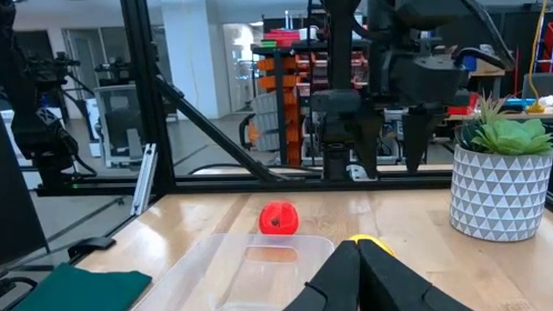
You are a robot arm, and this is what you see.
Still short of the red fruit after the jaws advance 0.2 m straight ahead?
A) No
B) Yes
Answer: B) Yes
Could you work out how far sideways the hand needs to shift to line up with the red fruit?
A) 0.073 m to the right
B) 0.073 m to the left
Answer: B) 0.073 m to the left
